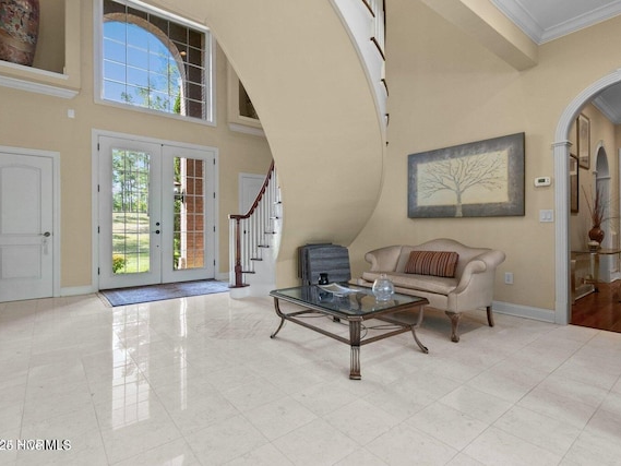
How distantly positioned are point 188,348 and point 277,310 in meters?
0.80

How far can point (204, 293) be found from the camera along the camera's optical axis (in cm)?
511

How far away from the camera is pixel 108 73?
17.8 feet

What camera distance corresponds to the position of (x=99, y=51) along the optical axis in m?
5.24

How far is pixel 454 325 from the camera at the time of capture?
2.95m

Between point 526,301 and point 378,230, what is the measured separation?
87.9 inches

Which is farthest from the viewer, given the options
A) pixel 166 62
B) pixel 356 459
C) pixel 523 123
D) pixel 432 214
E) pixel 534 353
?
pixel 166 62

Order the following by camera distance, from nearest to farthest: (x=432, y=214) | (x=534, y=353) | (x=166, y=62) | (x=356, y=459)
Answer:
1. (x=356, y=459)
2. (x=534, y=353)
3. (x=432, y=214)
4. (x=166, y=62)

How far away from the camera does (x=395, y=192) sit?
16.5ft

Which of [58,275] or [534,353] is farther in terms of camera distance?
[58,275]

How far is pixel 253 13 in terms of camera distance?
8.77 ft

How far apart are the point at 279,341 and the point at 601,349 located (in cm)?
269

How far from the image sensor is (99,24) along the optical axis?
5233 millimetres

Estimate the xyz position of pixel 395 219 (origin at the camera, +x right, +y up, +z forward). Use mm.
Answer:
(1288, 197, 5044)

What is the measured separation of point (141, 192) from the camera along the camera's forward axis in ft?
18.5

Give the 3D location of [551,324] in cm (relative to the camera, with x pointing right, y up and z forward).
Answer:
(252, -96, 343)

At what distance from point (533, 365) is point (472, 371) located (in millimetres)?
523

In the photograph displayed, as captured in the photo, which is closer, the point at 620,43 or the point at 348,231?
the point at 620,43

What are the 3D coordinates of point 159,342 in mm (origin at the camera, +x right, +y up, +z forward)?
(-1317, -958, 3011)

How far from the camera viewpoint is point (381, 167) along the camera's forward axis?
3915 mm

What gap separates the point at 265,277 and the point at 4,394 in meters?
3.08

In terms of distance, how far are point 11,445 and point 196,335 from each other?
1601 millimetres

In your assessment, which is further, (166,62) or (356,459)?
(166,62)
